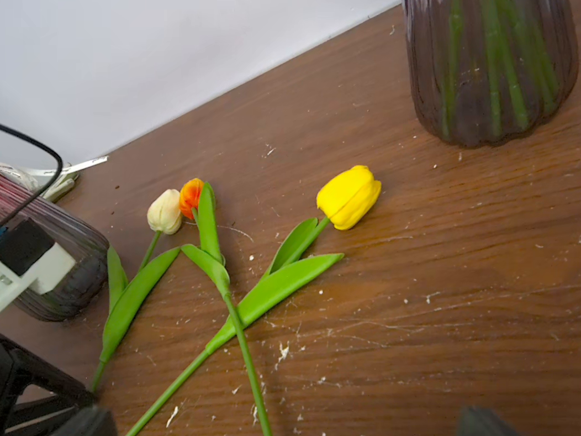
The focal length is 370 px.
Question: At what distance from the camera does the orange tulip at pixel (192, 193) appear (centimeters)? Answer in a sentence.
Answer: The estimated depth of the orange tulip at pixel (192, 193) from the camera is 37.9cm.

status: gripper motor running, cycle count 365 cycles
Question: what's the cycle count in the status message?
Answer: 365 cycles

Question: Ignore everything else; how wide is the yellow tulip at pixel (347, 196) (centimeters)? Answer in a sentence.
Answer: The estimated width of the yellow tulip at pixel (347, 196) is 4.3cm.

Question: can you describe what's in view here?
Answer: three tulips, one cream, one orange and one yellow, are lying on a scuffed brown wood-grain surface with little white bits scattered on it. a ribbed see-through vase with green stems in it stands at the top right, and another ribbed container sits at the left edge near a black cable and a white object. there's a plain pale wall behind.

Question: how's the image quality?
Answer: a bit soft, but clear enough

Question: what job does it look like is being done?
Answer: probably arranging flowers in a vase

